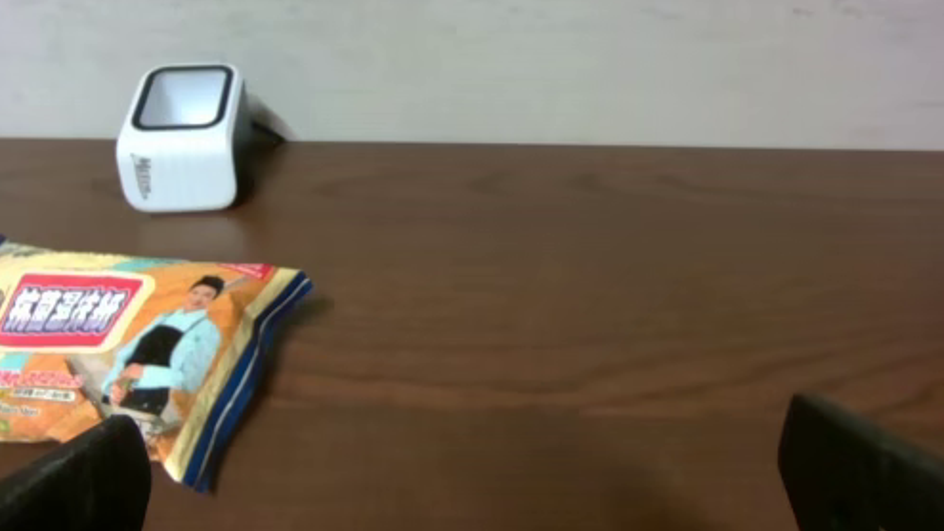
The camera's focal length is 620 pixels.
If the gripper sweeps from the far right of the camera view to the far left, does it pass the white barcode scanner before or after passing its current position? Answer: After
If this photo were turned upside down, which would then appear lower in it: the printed snack pouch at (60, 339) or the white barcode scanner? Answer: The white barcode scanner
Starting at the camera, which would the arm touch after the shorter straight move, the white barcode scanner or the printed snack pouch? Answer: The printed snack pouch
